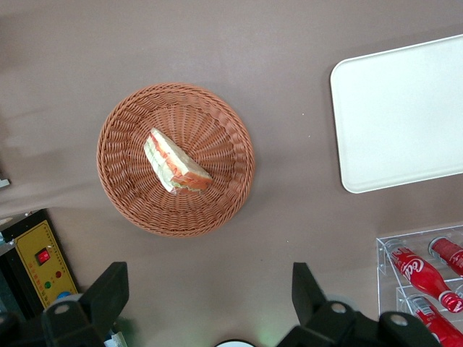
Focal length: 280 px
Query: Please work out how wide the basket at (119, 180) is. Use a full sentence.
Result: The real width of the basket at (119, 180) is roughly 29.2 cm.
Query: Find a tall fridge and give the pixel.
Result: I can't spot any tall fridge.
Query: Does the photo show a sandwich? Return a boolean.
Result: true
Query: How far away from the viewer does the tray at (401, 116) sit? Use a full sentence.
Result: The camera is separated from the tray at (401, 116) by 54.8 cm.
